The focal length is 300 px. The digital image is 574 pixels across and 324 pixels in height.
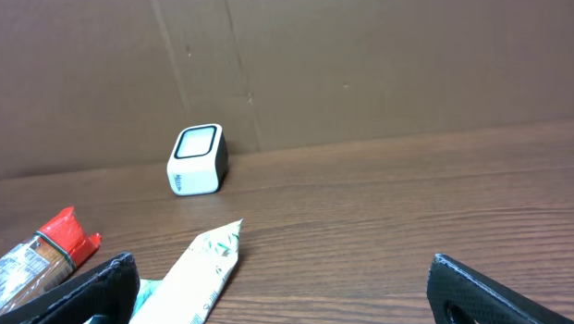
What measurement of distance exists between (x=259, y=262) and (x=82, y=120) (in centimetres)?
59.8

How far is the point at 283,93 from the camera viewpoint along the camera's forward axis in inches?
23.41

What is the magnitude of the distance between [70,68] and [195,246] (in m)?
0.562

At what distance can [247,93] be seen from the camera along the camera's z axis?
0.604 meters

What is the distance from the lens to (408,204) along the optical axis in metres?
0.405

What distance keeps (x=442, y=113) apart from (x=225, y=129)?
0.435 m

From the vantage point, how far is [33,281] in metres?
0.344

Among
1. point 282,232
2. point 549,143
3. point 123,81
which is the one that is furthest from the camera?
point 123,81

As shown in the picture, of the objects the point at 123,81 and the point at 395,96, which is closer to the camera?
the point at 395,96

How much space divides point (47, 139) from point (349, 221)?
2.514ft

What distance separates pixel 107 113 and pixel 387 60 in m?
0.608

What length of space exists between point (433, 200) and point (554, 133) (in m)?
0.285

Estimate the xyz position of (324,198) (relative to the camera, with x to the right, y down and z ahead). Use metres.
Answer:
(0.057, 0.055, 0.452)

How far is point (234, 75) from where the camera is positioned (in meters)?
0.591

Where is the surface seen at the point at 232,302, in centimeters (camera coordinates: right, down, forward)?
(-5.7, 14.6, 31.0)

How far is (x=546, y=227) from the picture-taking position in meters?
0.328

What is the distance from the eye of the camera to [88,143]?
28.19 inches

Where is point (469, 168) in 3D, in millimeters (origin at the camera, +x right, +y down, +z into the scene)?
(275, 9, 456)

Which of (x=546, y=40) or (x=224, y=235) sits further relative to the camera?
(x=546, y=40)

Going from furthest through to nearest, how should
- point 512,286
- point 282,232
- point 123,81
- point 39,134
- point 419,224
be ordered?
point 39,134 > point 123,81 > point 282,232 > point 419,224 > point 512,286

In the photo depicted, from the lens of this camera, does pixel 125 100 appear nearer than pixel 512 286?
No

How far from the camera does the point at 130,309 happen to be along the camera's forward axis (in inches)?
3.59

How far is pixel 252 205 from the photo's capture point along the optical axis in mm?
468
